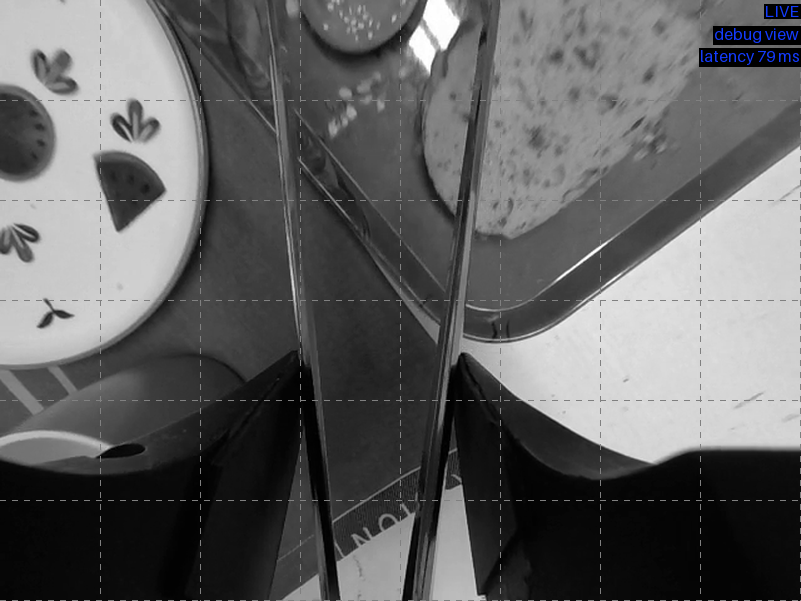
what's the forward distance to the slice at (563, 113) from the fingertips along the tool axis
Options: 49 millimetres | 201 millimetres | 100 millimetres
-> 100 millimetres
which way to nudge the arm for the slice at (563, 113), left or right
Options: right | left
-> right
